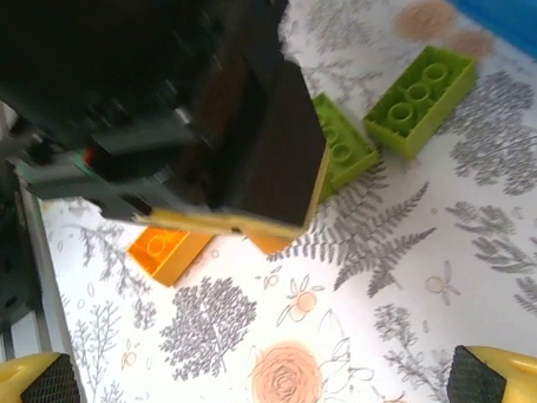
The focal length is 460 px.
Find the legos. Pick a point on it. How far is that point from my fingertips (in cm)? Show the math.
Where the fingertips would meet: at (263, 371), depth ~ 9.3 cm
Legos: at (419, 102), depth ~ 25.9 cm
Forward = object depth - fingertip depth = 25.9 - 9.3 = 16.6 cm
Right of the fingertips ~ 9.0 cm
Down from the fingertips ~ -8.8 cm
Straight-line distance = sqrt(forward**2 + right**2 + down**2) = sqrt(16.6**2 + 9.0**2 + (-8.8)**2) = 20.8 cm
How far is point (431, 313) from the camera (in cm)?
22.2
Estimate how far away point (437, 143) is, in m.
0.265
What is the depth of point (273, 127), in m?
0.137
